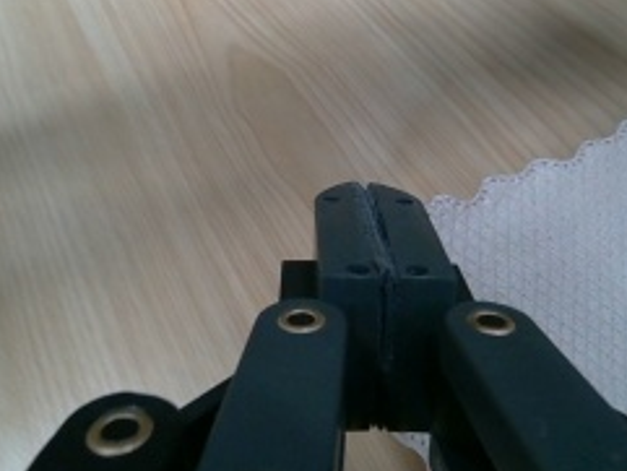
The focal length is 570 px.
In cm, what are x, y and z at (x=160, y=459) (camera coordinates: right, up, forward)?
(-1.5, -2.1, 5.5)

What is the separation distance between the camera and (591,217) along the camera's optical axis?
0.167 metres

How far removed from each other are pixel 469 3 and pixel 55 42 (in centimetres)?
16.2

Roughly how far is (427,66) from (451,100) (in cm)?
1.9

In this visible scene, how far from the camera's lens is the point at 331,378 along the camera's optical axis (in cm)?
6.2

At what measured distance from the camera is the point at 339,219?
96 millimetres

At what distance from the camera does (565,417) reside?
5.6 centimetres

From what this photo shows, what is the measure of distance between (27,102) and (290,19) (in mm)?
101

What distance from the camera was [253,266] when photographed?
0.525 ft

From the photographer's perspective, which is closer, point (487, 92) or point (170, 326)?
point (170, 326)

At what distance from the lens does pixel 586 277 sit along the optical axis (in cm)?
15.7

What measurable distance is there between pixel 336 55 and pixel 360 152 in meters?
0.047

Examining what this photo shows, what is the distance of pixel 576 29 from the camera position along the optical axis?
0.213 m

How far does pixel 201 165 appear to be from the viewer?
0.180 metres

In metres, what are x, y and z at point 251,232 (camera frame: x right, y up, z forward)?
(-0.018, 0.001, 0.166)

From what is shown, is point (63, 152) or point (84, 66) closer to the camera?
point (63, 152)

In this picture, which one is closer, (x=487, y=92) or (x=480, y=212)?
(x=480, y=212)

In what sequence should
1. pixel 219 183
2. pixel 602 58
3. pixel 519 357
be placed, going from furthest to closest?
pixel 602 58, pixel 219 183, pixel 519 357

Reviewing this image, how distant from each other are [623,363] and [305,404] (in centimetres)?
11.7

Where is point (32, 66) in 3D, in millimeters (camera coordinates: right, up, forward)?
(-103, 62, 205)

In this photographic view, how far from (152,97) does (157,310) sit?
8.2 centimetres

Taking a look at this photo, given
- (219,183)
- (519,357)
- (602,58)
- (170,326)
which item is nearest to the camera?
(519,357)

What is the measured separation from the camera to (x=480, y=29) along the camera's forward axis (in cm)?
21.3
